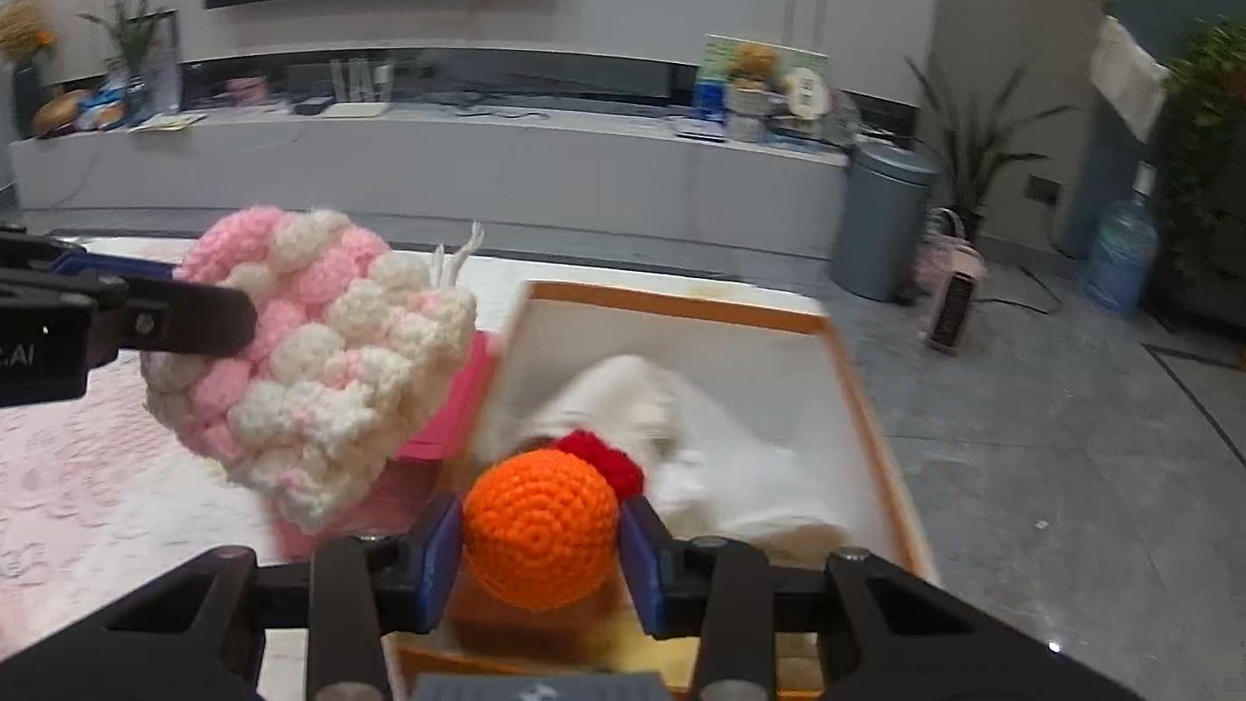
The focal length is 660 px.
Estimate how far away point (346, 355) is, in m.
0.166
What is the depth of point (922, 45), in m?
1.621
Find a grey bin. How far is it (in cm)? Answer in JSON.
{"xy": [878, 221], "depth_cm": 150.9}
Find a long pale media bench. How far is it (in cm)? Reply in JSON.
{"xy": [423, 151], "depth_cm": 178.7}
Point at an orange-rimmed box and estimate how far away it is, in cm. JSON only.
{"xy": [862, 417], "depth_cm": 34.2}
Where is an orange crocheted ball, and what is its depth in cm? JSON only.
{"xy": [541, 527], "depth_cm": 12.6}
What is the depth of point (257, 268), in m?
0.162
